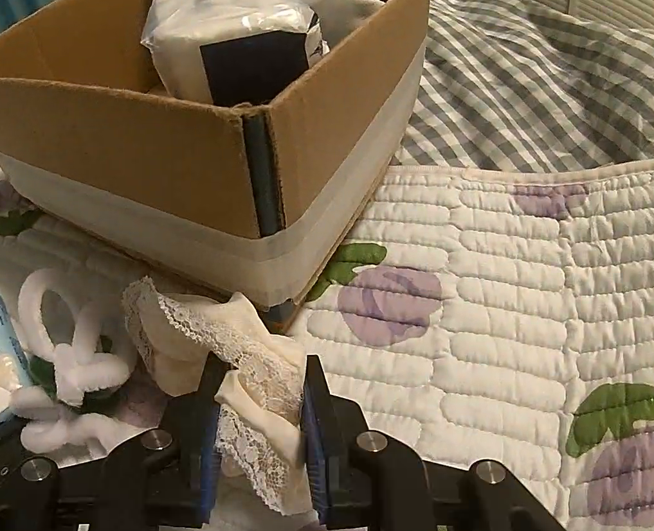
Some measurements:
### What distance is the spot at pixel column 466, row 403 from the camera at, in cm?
14.2

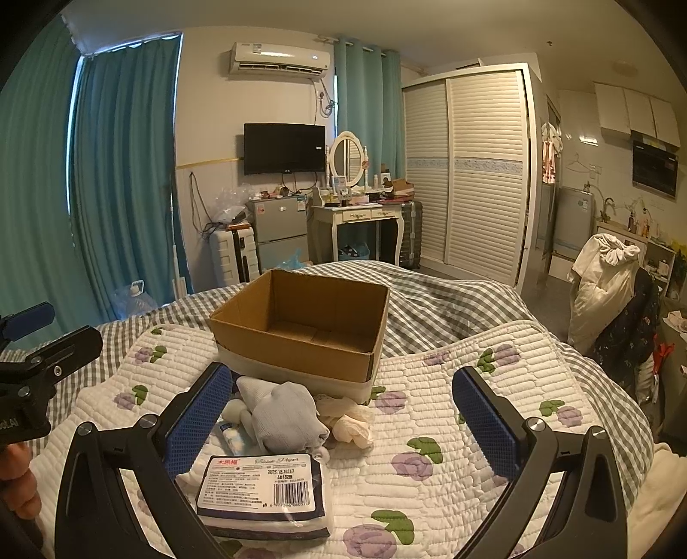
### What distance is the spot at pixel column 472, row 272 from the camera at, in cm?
230.0

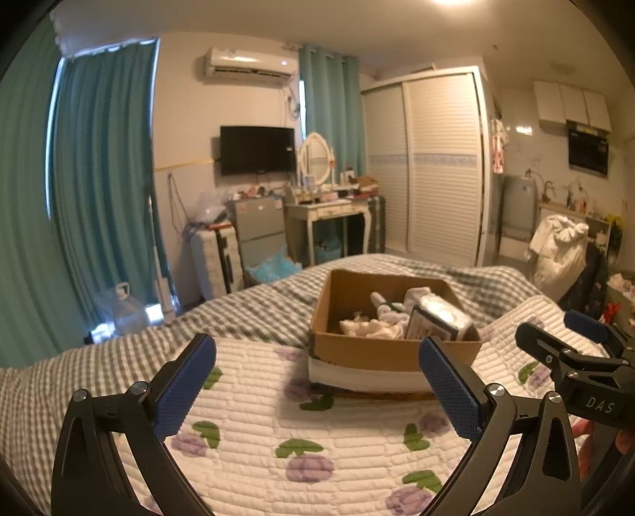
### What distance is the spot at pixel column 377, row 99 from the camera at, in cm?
227.9

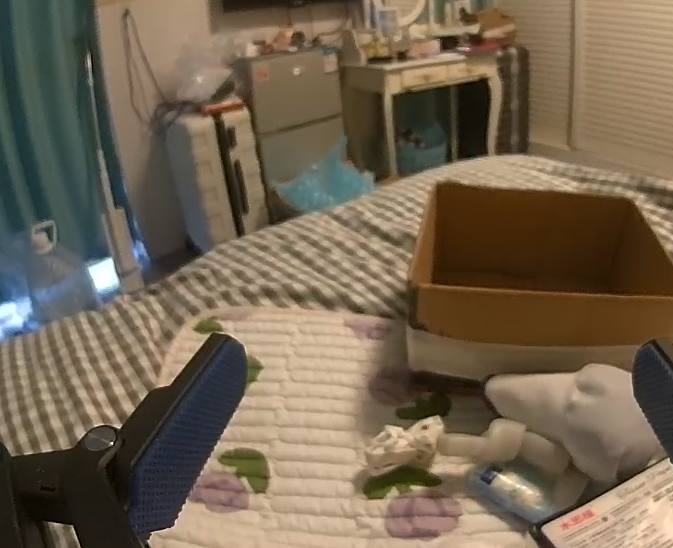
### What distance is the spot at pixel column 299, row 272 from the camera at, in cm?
50.6

